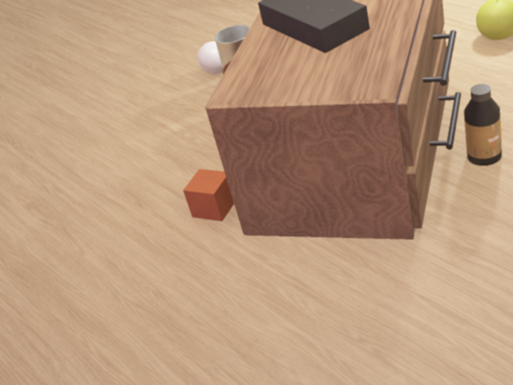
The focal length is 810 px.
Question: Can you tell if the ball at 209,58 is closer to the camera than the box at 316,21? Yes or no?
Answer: No

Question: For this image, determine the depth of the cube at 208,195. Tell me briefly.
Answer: Roughly 4.2 feet.

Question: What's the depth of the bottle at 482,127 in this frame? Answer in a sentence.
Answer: The depth is 4.0 feet.

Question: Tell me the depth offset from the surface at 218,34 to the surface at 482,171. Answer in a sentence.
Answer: Depth difference is -1.1 feet.

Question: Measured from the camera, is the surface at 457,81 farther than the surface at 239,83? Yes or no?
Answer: Yes

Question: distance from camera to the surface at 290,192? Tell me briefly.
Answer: 3.9 feet or so.

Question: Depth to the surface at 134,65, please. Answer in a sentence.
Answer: It's about 6.0 feet away.

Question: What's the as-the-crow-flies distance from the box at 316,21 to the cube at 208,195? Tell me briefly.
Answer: About 1.0 feet, straight-line.

